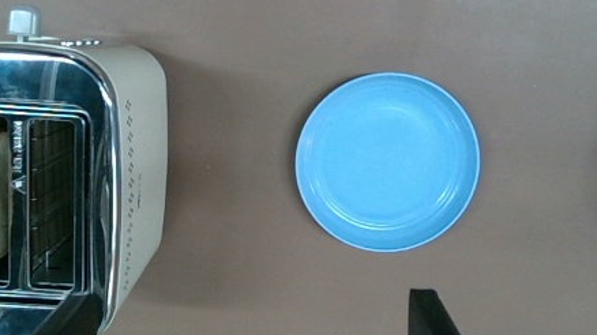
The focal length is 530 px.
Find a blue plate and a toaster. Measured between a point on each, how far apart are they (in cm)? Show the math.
Blue plate: at (389, 145), depth ≈ 58.4 cm
Toaster: at (81, 104), depth ≈ 39.9 cm
Difference across the image ≈ 27.2 cm
Depth difference = 58.4 - 39.9 = 18.5 cm
Distance = √(difference across the image² + depth difference²) = √(27.2² + 18.5²) = 32.9 cm
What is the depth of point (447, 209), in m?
0.58
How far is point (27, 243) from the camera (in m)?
0.42
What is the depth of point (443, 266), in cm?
60.9
